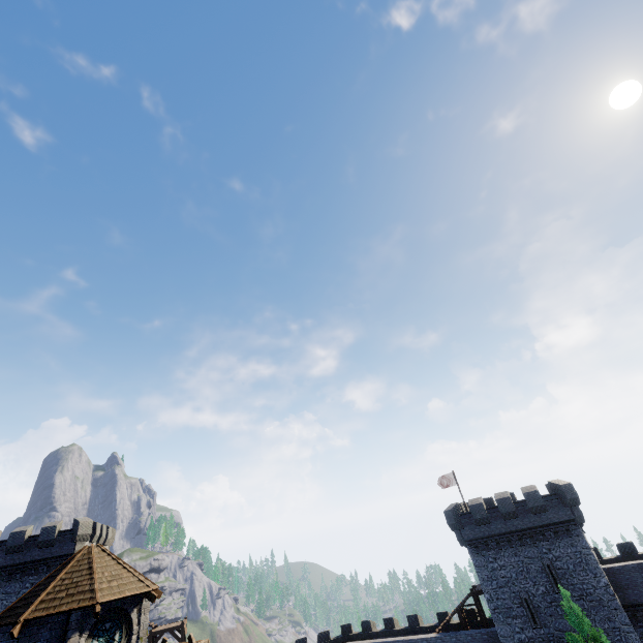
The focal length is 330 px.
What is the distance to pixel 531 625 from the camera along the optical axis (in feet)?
89.8

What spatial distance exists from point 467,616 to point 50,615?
40.4m

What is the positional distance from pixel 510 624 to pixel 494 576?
11.1 feet

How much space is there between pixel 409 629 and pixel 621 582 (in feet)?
72.4

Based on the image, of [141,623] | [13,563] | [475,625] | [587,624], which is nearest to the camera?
[141,623]

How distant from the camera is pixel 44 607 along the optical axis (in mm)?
12632

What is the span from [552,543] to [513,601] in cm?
613

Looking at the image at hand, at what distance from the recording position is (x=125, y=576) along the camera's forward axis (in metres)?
14.9

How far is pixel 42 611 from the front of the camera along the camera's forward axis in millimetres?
12468

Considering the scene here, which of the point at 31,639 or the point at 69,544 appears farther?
the point at 69,544

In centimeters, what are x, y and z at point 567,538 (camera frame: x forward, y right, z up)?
(2861, 2154, -1934)

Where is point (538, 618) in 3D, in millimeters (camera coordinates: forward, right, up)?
(27357, 18262, -25382)

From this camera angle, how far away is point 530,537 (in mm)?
29676

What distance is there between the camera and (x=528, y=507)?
30.0 m

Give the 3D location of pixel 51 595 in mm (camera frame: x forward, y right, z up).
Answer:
(13102, -10897, -11220)

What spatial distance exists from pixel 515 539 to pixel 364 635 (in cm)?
2308

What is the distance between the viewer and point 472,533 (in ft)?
104

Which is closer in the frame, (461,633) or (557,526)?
(557,526)

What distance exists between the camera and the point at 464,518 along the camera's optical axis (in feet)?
106

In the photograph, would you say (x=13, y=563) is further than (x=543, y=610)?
Yes

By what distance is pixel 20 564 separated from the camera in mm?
30902

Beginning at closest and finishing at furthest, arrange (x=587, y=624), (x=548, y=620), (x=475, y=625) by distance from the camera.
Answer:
1. (x=587, y=624)
2. (x=548, y=620)
3. (x=475, y=625)

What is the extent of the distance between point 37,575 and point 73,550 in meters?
3.21
